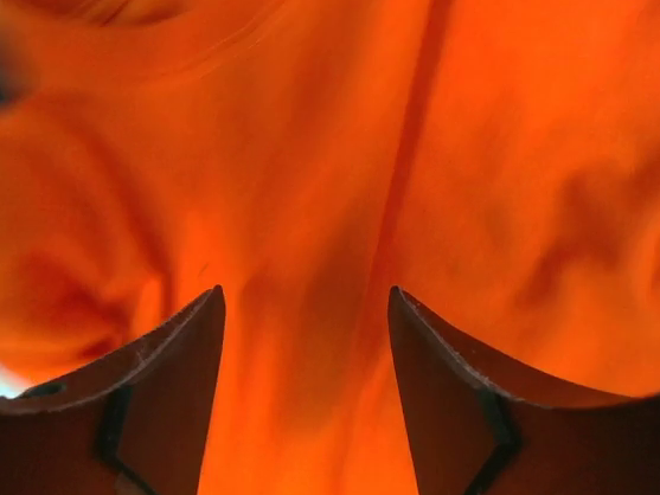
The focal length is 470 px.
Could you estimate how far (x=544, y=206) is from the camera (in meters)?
0.147

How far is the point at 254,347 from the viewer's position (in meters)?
0.165

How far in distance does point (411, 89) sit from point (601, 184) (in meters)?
0.064

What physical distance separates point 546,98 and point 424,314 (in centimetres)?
7.8

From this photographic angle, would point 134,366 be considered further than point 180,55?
No

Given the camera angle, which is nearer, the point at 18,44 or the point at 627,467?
the point at 627,467

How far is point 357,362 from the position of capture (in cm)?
16.5

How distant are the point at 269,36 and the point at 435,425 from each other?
130 millimetres

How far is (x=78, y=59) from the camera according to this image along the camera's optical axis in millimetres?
163

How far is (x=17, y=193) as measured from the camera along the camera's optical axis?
6.29 inches

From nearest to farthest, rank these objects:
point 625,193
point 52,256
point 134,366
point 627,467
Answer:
1. point 627,467
2. point 134,366
3. point 625,193
4. point 52,256

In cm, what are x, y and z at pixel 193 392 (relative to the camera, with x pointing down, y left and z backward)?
(3.4, 3.2, -10.8)

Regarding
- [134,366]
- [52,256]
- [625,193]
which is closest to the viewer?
[134,366]

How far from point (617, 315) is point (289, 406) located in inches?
4.41

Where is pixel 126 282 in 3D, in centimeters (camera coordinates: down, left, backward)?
(1.3, 7.5, -16.6)

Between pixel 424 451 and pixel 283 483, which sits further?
pixel 283 483

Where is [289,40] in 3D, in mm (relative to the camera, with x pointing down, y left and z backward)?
(-69, 14, -153)

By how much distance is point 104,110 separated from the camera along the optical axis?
0.161m

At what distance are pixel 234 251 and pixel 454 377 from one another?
9.8 centimetres

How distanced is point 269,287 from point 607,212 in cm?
10.9

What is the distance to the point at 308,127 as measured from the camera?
0.510 ft

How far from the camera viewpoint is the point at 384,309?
0.531ft

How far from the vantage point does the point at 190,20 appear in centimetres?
15.7
